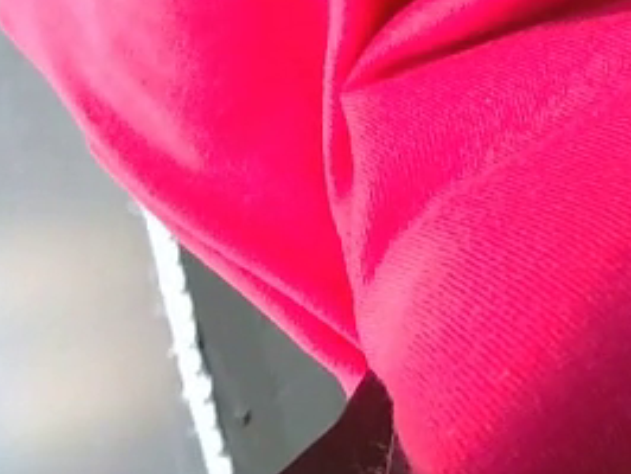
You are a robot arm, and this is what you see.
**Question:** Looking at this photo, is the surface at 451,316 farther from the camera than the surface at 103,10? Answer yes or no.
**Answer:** No

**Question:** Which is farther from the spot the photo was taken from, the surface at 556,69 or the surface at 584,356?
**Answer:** The surface at 556,69

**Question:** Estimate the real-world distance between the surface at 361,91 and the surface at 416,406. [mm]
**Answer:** 57 mm

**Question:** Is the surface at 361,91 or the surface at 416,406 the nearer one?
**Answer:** The surface at 416,406

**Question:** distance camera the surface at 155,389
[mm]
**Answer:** 411 mm

